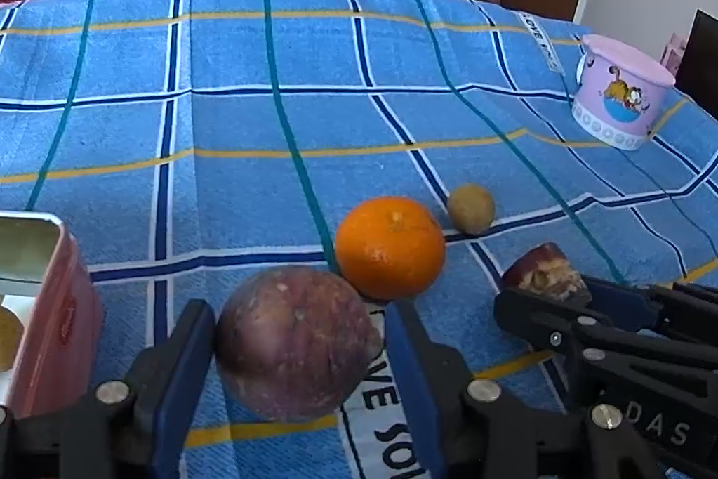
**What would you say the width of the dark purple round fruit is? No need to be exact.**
44 mm.

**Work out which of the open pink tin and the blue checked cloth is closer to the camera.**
The open pink tin.

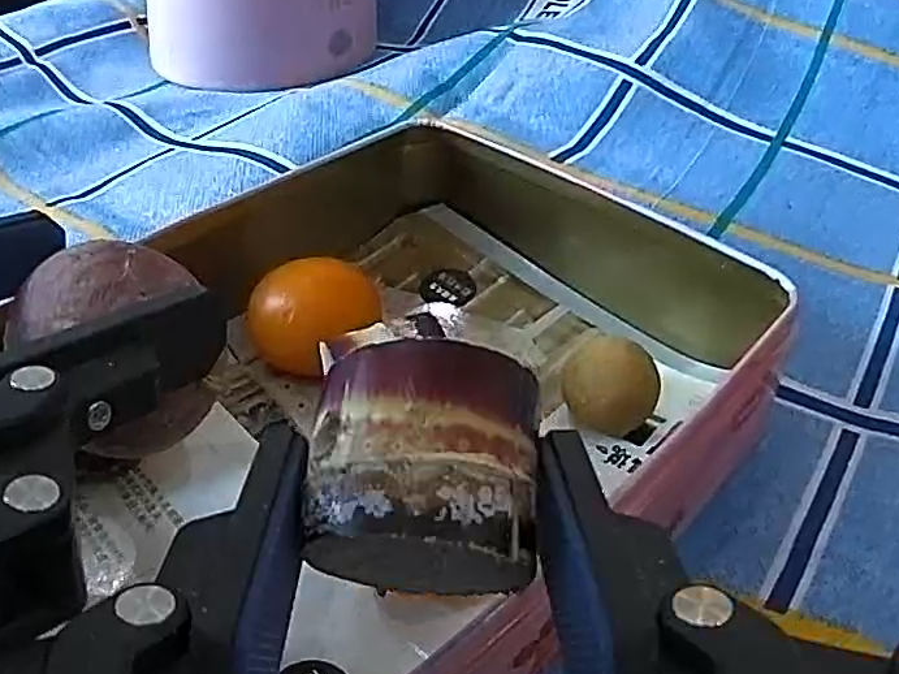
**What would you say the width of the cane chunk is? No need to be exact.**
31 mm.

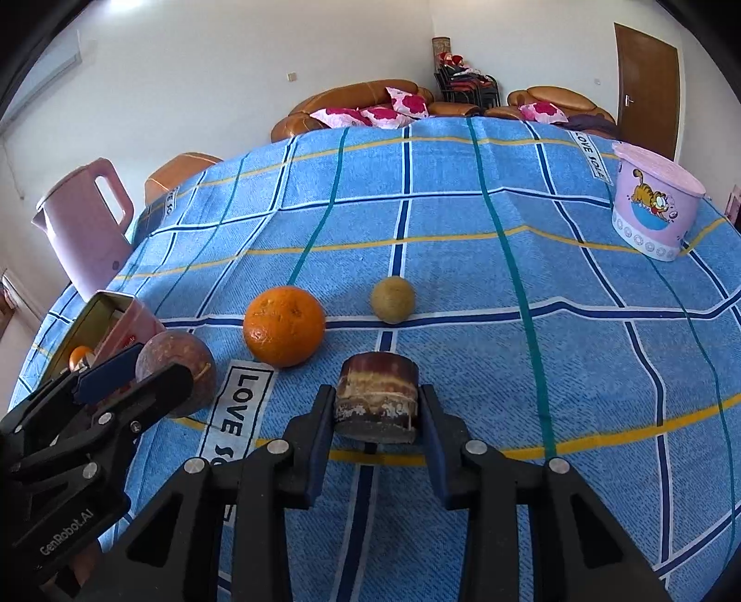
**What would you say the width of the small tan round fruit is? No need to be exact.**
26 mm.

